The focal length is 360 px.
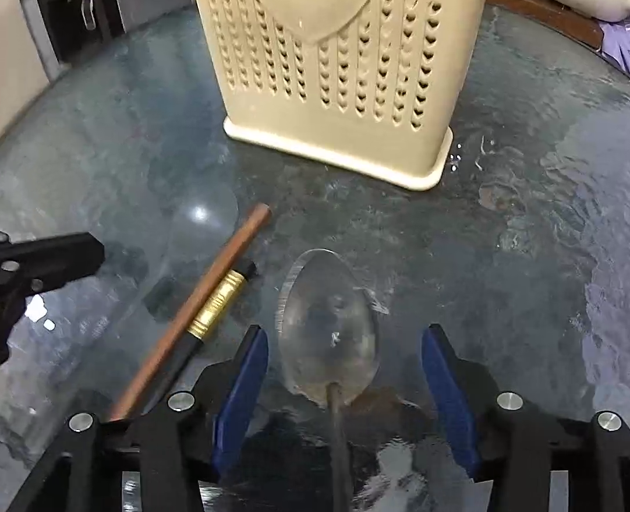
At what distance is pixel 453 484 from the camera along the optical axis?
0.104m

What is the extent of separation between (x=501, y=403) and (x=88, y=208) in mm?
223

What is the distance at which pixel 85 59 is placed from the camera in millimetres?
328

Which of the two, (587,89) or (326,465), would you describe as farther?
(587,89)

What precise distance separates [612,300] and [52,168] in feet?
1.216

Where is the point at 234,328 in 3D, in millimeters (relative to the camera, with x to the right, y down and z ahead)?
(-33, 30, 143)

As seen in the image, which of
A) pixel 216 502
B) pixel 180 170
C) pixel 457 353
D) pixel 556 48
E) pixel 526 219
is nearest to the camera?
pixel 216 502

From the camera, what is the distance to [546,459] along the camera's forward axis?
0.174ft

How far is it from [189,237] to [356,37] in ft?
0.390

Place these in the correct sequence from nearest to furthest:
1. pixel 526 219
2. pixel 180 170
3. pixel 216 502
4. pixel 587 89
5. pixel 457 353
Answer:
pixel 216 502
pixel 457 353
pixel 526 219
pixel 180 170
pixel 587 89

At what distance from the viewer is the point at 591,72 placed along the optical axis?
10.80 inches

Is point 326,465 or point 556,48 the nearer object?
point 326,465

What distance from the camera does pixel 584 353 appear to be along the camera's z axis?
0.406ft

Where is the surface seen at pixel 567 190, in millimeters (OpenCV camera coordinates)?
(153, -39, 177)

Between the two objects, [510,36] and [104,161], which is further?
[510,36]

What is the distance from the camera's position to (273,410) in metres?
0.124

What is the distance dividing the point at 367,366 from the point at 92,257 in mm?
124

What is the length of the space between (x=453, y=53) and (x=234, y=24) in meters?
0.103

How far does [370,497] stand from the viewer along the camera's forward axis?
0.104 m

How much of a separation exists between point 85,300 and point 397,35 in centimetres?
18.5

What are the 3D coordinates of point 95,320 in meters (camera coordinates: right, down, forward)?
(-0.105, 0.031, 0.146)

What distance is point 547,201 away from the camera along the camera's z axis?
0.172 m

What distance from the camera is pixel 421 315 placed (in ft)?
0.465
